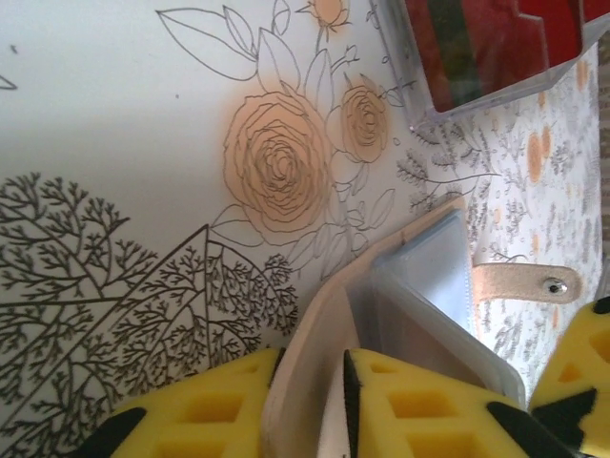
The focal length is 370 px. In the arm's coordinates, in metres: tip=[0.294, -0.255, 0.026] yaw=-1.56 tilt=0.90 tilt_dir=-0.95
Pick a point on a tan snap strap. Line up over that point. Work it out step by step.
Tan snap strap: pixel (524, 283)
Where the gripper would land: (315, 365)
Error right in the picture: about 0.141 m
Error up in the picture: about 0.006 m
Picture right, in the arm's axes = (cos(yaw), sin(yaw)) = (cos(-1.56), sin(-1.56)) = (0.011, -1.000)
Picture up, in the arm's axes = (-sin(yaw), cos(yaw)) = (1.000, 0.011)
Move = error right * picture right + error up * picture up = 0.141 * (0.011, -1.000) + 0.006 * (1.000, 0.011) = (0.008, -0.141) m
Target = tip + move = (0.294, -0.255) + (0.008, -0.141) = (0.302, -0.396) m
Length of the move = sqrt(0.008^2 + (-0.141)^2) = 0.141 m
Lined up to begin with (within 0.02 m)? 0.141 >= 0.02, so no
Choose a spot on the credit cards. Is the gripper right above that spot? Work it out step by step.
Credit cards: pixel (496, 44)
Where the gripper would land: (315, 365)
Error right in the picture: about 0.071 m
Error up in the picture: about 0.098 m
Picture right, in the arm's axes = (cos(yaw), sin(yaw)) = (cos(-1.56), sin(-1.56)) = (0.011, -1.000)
Picture up, in the arm's axes = (-sin(yaw), cos(yaw)) = (1.000, 0.011)
Move = error right * picture right + error up * picture up = 0.071 * (0.011, -1.000) + 0.098 * (1.000, 0.011) = (0.099, -0.070) m
Target = tip + move = (0.294, -0.255) + (0.099, -0.070) = (0.393, -0.325) m
Length of the move = sqrt(0.099^2 + (-0.070)^2) = 0.121 m
Lined up (within 0.02 m)? 0.121 >= 0.02, so no
